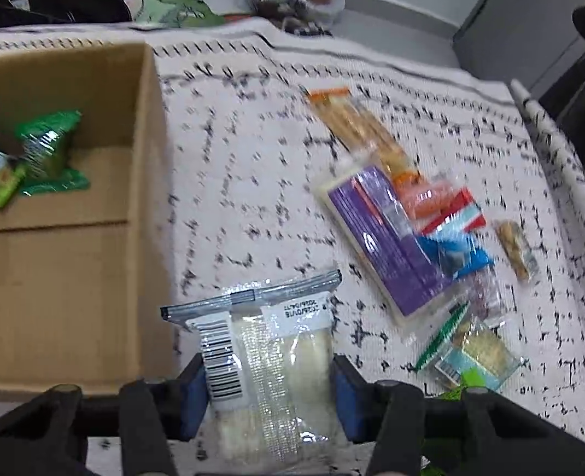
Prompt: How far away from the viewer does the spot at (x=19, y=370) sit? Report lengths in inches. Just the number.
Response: 7.6

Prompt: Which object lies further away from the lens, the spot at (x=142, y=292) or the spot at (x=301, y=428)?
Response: spot at (x=142, y=292)

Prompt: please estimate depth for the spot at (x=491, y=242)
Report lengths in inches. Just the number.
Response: 12.2

